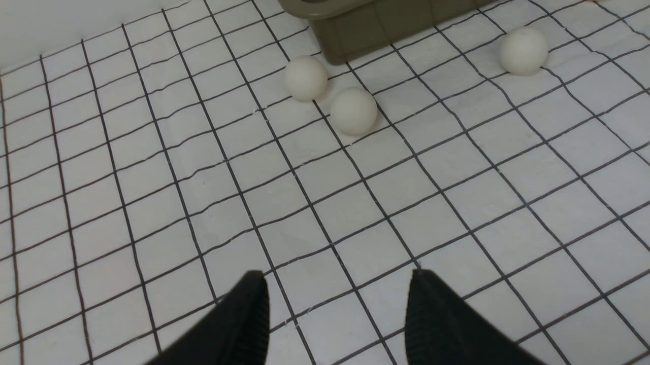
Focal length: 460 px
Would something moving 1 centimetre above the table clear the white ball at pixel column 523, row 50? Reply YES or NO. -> NO.
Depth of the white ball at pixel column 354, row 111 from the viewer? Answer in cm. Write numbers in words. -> Thirty-eight centimetres.
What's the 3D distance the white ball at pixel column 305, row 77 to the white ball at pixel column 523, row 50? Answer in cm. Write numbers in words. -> Nineteen centimetres.
